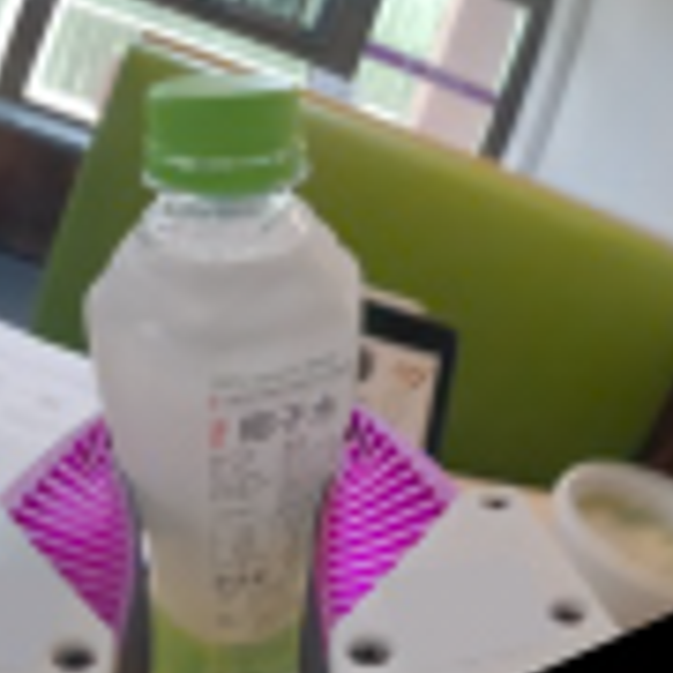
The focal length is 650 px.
(1) is pixel (355, 220) nearer to camera compared to pixel (355, 33)
(yes/no)
Solution: Yes.
(2) how much further back is pixel (325, 71) compared to pixel (422, 198)
In m, please.
Solution: About 1.96 meters.
(3) Pixel (355, 33) and pixel (422, 198): distance? In m, please.
Solution: About 2.30 meters.
(4) Compute the norm of the vector from pixel (385, 11) to pixel (325, 71). In m, please.
Solution: About 0.45 meters.
(5) Give the depth of pixel (18, 235) relative to the camera. In m, please.
Solution: About 2.78 meters.
(6) What distance is pixel (489, 145) from the camera at? In m, please.
Solution: About 3.33 meters.
(7) Find the distance between pixel (385, 11) and the camera. In m, please.
Solution: About 3.05 meters.
